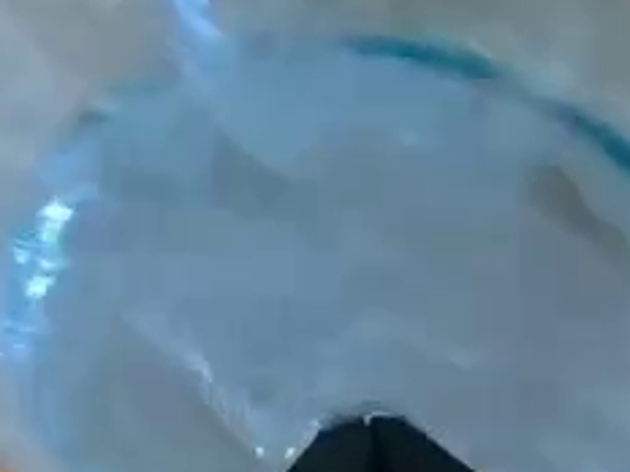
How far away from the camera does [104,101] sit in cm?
21.1

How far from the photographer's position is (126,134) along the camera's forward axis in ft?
0.689

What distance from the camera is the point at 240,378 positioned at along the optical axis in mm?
204

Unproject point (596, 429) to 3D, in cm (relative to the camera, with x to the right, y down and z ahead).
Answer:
(6.4, 4.4, 19.9)

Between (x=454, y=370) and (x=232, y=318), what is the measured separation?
0.053 m

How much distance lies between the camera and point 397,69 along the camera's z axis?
0.207 meters

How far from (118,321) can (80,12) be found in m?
0.074

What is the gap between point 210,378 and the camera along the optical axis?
0.205 m

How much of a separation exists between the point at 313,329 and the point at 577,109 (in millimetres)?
78

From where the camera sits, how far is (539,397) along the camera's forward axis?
0.200m

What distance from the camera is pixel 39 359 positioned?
0.208 meters

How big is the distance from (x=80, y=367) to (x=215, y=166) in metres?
0.058

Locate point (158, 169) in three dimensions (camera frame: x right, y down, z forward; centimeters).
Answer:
(-3.7, -1.5, 20.9)

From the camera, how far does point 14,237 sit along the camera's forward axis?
0.691 ft

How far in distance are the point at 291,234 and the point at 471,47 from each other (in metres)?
0.059

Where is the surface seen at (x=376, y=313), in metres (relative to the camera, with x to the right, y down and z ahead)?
(0.014, 0.018, 0.204)

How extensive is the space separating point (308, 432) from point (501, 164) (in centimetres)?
7.6

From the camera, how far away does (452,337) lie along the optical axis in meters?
0.202
